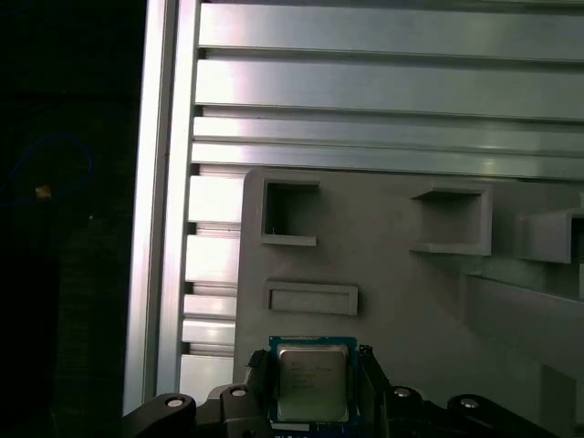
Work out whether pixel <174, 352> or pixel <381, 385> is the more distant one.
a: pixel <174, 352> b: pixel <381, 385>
a

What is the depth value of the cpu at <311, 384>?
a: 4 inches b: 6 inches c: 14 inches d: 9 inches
b

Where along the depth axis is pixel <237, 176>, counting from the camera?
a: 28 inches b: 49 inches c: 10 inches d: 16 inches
c

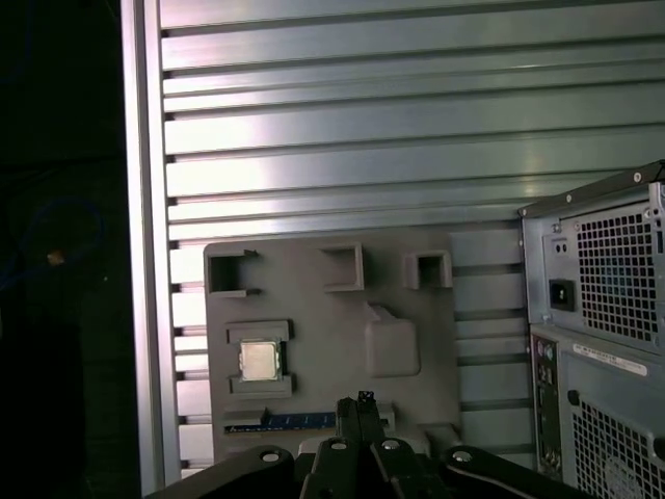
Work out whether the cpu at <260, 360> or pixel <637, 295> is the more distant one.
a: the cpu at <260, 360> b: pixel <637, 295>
a

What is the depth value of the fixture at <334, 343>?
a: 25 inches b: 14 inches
b

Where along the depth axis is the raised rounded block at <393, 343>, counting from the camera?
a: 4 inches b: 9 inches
b

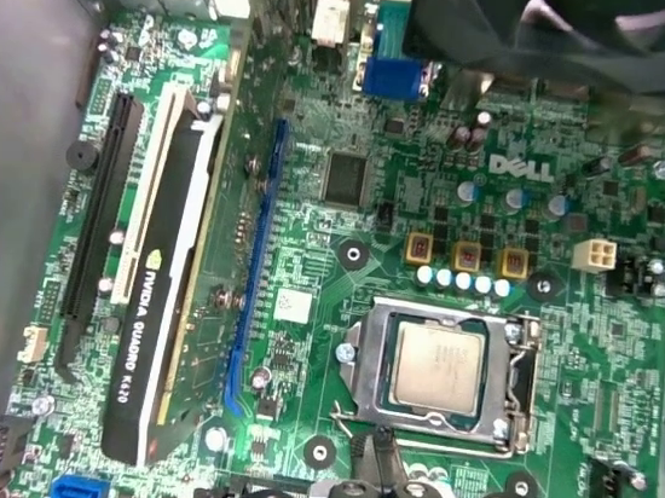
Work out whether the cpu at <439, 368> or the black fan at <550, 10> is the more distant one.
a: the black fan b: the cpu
b

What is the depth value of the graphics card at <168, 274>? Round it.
5 inches

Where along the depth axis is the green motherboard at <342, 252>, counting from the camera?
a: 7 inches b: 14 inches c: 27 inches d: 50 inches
a

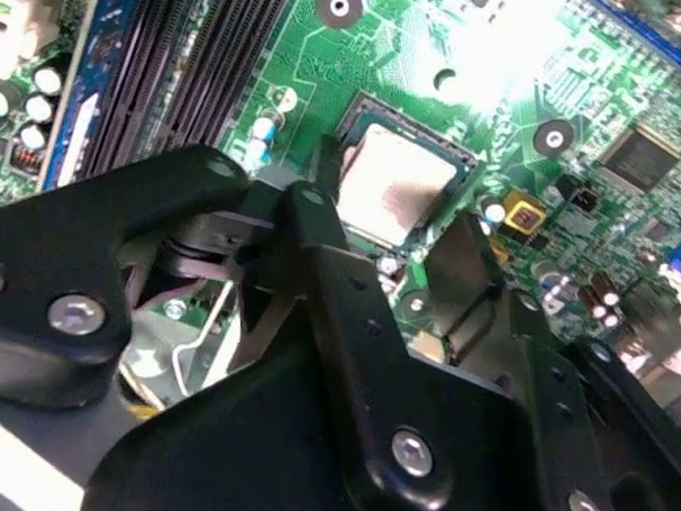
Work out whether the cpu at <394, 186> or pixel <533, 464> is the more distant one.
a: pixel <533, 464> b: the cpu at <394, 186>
b

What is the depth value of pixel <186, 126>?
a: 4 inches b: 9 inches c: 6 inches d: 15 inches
c

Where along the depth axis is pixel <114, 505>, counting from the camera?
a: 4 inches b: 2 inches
b

